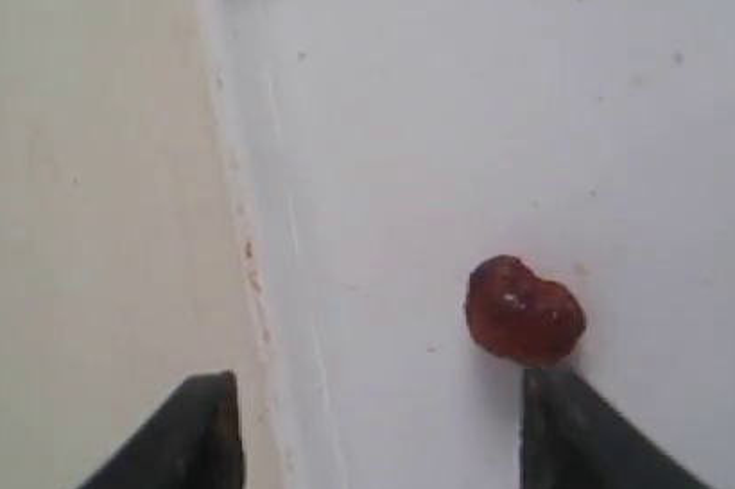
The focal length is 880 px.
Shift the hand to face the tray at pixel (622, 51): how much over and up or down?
Approximately 5.1 cm right and 3.7 cm up.
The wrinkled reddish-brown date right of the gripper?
yes
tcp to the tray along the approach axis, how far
8.0 cm or so.
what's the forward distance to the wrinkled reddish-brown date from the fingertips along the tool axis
5.5 cm more.
